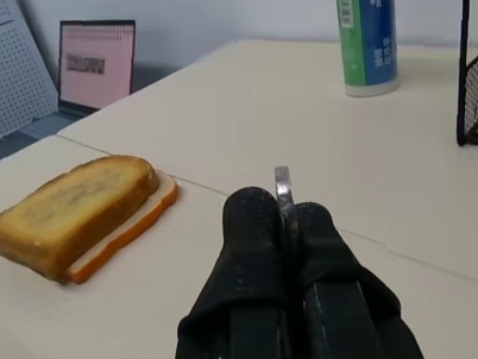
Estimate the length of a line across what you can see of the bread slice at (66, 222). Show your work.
True size ~ 14.2 cm
Opposite edges: (10, 259), (152, 168)
Apparent size = sqrt((152 - 10)**2 + (259 - 168)**2) = 169 px
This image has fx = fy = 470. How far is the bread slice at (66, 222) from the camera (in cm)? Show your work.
Distance = focal length * true size / apparent size = 470 * 14.2 / 169 = 39.5 cm
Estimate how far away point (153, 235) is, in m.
0.393
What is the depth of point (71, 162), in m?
0.567
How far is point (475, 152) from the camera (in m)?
0.389
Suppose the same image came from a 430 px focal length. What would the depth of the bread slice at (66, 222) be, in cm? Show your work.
Distance = focal length * true size / apparent size = 430 * 14.2 / 169 = 36.1 cm
